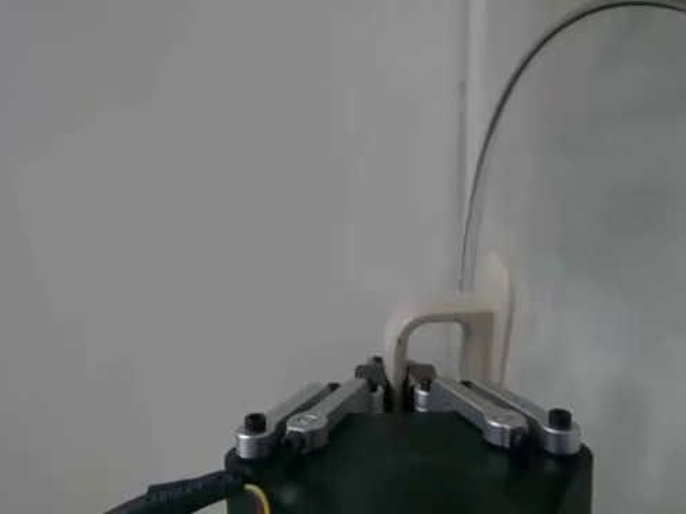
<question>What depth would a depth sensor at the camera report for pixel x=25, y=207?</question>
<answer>54.6 cm</answer>
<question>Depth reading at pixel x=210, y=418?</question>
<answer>62.0 cm</answer>
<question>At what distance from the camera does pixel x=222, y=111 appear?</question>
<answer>52.4 cm</answer>
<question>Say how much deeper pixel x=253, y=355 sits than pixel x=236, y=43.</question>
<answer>9.3 cm</answer>
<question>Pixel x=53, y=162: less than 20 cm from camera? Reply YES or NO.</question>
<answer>NO</answer>
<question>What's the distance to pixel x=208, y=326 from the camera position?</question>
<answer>58.8 cm</answer>
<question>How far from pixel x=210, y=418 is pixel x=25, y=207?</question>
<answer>34.0 cm</answer>
